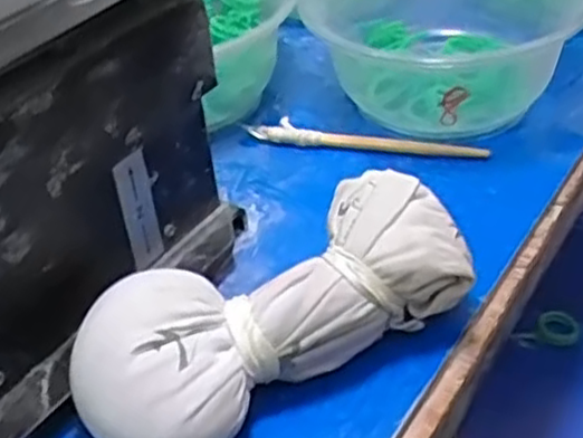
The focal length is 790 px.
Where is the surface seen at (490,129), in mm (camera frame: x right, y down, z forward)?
(94, -42, 371)

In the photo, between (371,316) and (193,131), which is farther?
(193,131)

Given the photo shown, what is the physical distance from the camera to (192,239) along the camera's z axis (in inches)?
12.63

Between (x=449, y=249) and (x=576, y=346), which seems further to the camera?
(x=576, y=346)

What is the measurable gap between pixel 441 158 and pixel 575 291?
0.451 ft

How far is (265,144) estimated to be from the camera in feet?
1.27

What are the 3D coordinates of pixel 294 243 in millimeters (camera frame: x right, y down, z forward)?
(1, 10, 334)

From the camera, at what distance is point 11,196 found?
0.23m

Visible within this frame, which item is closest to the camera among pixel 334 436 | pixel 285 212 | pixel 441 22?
pixel 334 436

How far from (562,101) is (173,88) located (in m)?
0.21

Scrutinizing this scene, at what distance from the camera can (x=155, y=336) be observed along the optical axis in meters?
0.25

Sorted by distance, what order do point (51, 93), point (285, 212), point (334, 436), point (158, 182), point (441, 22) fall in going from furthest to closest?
point (441, 22), point (285, 212), point (158, 182), point (334, 436), point (51, 93)

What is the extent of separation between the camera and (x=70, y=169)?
0.25 meters

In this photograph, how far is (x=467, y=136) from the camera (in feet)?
1.22

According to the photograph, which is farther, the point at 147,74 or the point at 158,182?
the point at 158,182

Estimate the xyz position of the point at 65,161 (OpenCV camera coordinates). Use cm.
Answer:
(-7.1, -1.8, 24.6)

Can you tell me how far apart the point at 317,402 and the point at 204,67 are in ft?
0.41

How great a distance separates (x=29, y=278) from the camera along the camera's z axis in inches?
10.15

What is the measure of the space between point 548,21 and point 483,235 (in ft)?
0.49

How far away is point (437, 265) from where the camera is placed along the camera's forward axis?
26.7 cm

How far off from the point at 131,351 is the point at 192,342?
0.02 m

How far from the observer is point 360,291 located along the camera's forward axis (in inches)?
10.41

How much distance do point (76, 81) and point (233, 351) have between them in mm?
98
